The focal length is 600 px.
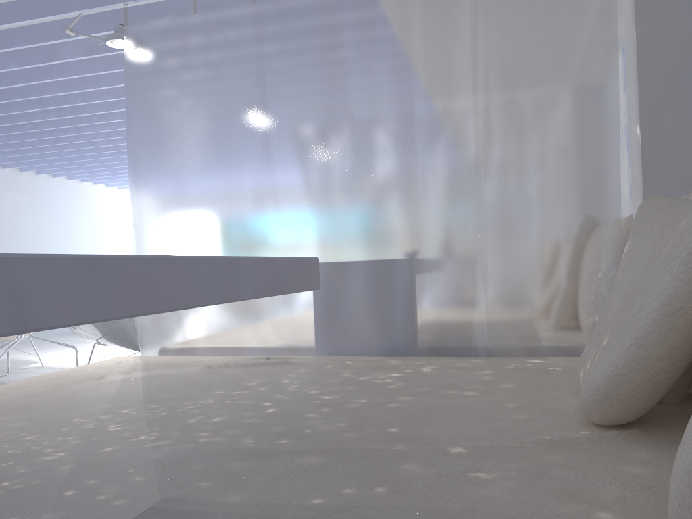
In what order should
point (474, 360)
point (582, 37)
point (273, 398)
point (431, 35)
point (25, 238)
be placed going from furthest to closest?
point (25, 238)
point (431, 35)
point (582, 37)
point (474, 360)
point (273, 398)

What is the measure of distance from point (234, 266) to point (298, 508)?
343 mm

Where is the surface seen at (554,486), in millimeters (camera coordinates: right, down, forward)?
(290, 316, 833)

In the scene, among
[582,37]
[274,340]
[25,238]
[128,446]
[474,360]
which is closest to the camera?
[128,446]

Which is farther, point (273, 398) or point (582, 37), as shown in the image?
point (582, 37)

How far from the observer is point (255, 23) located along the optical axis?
2.45 m

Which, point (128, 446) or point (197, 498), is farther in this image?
point (128, 446)

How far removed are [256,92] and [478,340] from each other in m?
1.32

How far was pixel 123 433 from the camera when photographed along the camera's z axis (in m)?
1.21

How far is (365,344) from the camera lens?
2334mm

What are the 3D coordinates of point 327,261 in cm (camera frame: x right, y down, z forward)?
(-7, 1, 235)

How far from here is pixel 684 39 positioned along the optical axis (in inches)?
77.6

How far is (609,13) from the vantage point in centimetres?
209

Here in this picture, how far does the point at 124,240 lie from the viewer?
12.1 metres

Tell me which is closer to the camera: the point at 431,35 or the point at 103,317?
the point at 103,317

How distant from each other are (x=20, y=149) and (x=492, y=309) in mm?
8122

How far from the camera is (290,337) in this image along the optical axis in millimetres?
2382

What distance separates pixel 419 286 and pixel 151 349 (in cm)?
115

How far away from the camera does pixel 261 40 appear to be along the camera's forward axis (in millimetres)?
2455

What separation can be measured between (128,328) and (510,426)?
3.27 metres

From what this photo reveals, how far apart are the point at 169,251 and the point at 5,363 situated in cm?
357

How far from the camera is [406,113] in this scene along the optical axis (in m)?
2.29

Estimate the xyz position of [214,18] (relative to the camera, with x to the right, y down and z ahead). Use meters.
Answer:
(-0.55, -1.01, 2.52)
